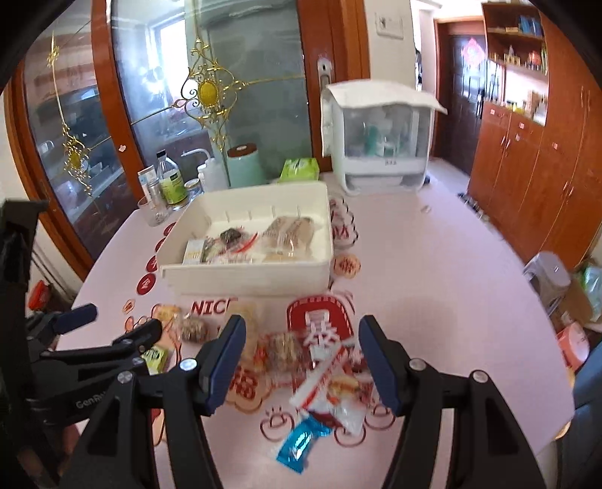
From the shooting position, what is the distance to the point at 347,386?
0.208 meters

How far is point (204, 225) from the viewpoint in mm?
535

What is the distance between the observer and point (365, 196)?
0.587m

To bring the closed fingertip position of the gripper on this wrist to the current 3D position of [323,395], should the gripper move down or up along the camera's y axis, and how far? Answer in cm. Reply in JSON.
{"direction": "down", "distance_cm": 10.3}

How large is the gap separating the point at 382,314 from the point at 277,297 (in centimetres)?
17.5

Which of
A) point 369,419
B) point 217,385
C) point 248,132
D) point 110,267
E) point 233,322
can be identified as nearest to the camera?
point 217,385

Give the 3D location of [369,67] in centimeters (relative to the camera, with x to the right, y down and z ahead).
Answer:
(19.7, -55.6, 47.2)

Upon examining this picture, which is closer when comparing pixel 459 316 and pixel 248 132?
pixel 459 316

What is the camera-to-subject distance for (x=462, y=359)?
0.860 ft

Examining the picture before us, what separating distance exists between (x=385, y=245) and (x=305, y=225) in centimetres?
16.8

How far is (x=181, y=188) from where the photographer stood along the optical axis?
0.631 metres

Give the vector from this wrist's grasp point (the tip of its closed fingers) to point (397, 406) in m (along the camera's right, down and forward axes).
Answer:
(0.033, 0.016, -0.064)

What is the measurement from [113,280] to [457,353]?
761mm

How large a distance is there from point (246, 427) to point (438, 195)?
0.711m

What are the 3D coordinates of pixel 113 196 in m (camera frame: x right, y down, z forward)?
(-1.460, -0.484, 1.287)

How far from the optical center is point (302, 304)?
37.1 centimetres

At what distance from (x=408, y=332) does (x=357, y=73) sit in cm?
67.0

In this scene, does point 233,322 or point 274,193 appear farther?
point 274,193

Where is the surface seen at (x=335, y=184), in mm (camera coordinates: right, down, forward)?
(100, -221, 651)

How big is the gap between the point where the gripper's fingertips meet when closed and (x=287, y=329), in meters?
0.224

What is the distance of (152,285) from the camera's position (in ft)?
1.408

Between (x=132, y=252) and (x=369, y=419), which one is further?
(x=132, y=252)

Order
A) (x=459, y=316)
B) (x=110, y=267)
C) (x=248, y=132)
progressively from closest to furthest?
(x=459, y=316) < (x=110, y=267) < (x=248, y=132)

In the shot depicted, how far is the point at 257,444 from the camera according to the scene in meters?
0.218

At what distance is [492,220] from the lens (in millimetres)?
1522

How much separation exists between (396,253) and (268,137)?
52.7 centimetres

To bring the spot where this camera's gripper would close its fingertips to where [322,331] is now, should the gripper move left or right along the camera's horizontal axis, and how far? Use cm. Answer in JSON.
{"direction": "right", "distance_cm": 3.0}
